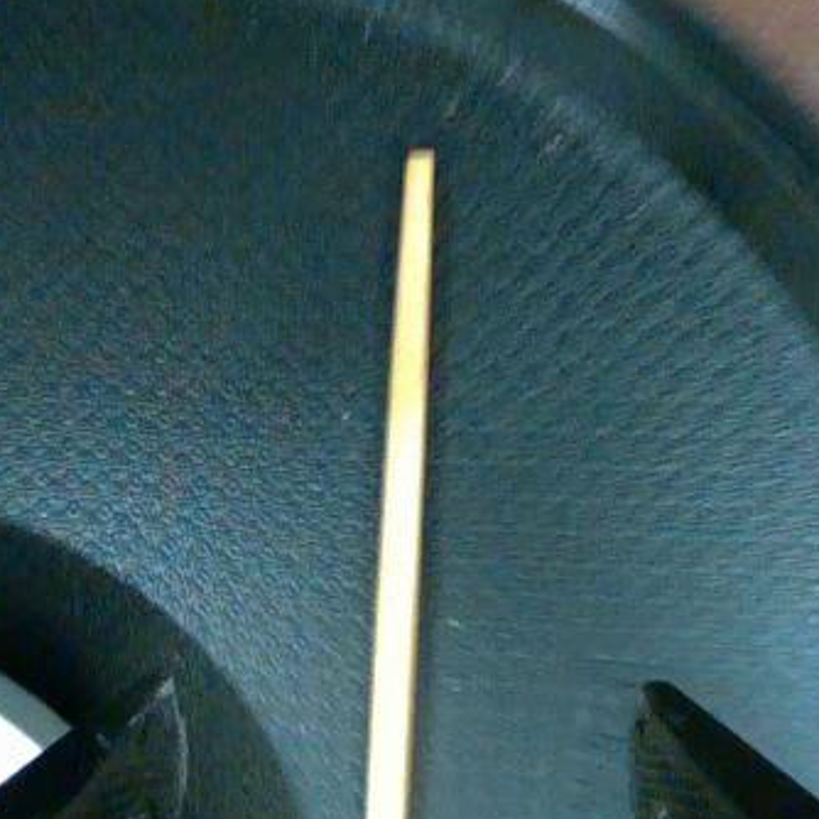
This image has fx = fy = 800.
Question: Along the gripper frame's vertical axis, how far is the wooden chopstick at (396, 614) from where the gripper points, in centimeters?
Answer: down: 2.9 centimeters

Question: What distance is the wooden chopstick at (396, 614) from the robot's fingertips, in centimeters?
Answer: 6.4 centimeters

